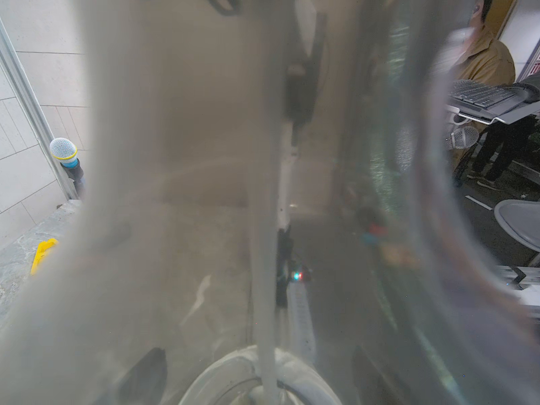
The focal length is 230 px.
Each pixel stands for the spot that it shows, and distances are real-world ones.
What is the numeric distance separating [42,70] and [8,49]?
76 mm

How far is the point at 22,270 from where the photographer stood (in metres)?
0.514

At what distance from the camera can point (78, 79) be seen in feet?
2.066

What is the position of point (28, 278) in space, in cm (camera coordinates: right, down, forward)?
(-56.8, 16.6, 49.6)

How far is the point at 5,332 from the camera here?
40.3cm

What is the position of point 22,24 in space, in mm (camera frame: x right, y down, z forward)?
(-637, -429, 572)

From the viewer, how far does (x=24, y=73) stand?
2.038ft

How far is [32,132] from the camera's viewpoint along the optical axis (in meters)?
0.656

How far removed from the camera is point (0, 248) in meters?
0.582

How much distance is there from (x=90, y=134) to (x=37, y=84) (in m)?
0.179

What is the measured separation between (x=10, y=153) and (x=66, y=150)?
0.838 ft

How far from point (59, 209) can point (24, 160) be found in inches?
6.27

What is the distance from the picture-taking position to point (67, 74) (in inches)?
24.58

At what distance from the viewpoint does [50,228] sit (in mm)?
639

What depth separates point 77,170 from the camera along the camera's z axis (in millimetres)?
554

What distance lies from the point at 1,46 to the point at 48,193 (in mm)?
380

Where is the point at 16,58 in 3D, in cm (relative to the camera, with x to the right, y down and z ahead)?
(-69.5, -37.0, 60.2)

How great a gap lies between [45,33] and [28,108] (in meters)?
0.202
